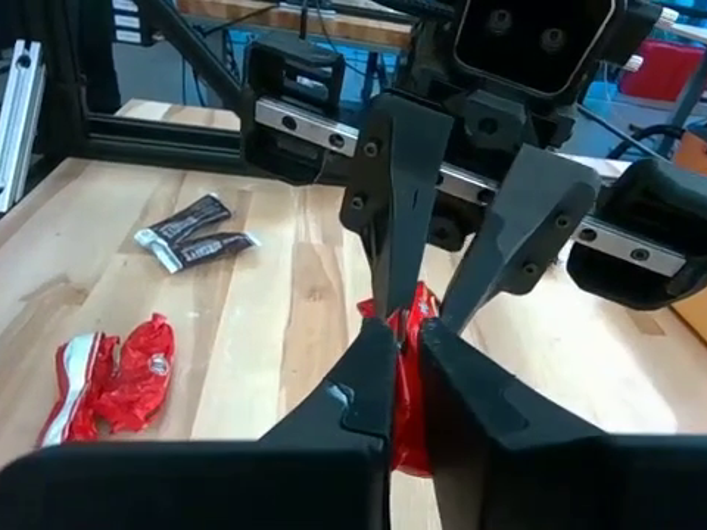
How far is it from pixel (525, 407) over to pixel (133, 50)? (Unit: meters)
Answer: Roughly 1.742m.
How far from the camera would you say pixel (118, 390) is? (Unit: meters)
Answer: Roughly 0.246m.
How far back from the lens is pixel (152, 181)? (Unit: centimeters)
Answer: Roughly 46.8cm.
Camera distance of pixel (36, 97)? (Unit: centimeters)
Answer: Roughly 42.4cm.
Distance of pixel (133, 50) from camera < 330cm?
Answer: Yes.
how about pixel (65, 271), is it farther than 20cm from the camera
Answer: Yes.
